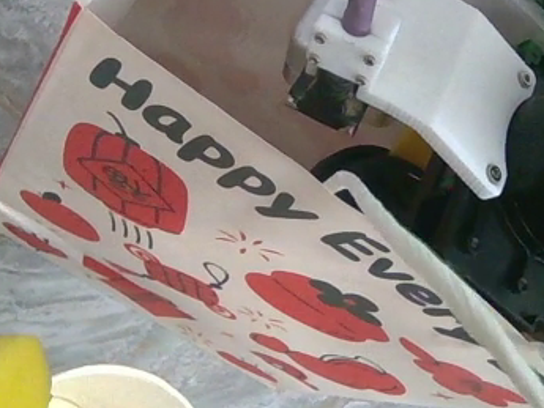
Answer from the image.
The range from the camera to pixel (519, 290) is 19 cm.
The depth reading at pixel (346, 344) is 25 cm.
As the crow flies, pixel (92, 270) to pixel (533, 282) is 23 cm.
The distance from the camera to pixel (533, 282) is 19 cm.
